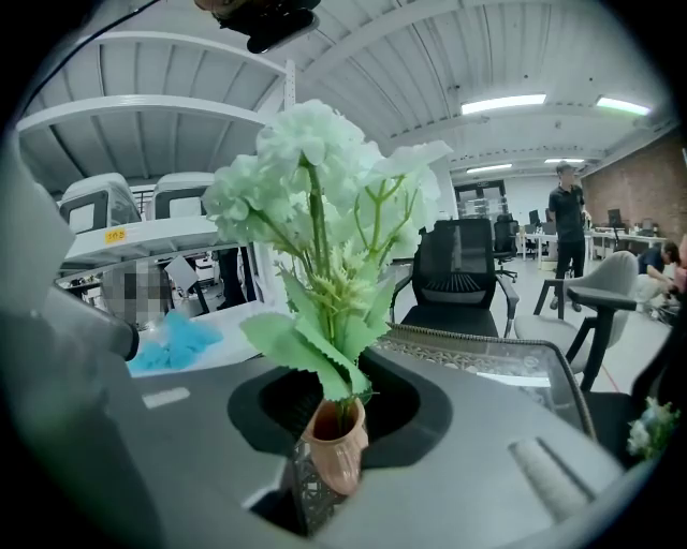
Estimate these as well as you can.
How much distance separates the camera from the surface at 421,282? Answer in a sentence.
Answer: Looking through the camera, the surface at 421,282 is about 92.8 cm away.
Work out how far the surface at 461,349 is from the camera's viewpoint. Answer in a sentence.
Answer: The picture puts the surface at 461,349 at a depth of 28.6 cm.
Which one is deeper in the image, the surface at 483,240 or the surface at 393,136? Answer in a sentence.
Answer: Seen from the camera, of the surface at 393,136 and the surface at 483,240 the further one is the surface at 393,136.
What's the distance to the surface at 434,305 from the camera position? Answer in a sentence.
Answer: The camera sees the surface at 434,305 at a depth of 93.6 cm.
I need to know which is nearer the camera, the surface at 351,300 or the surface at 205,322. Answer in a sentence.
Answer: In the depth comparison of the surface at 351,300 and the surface at 205,322, the closer one is the surface at 351,300.
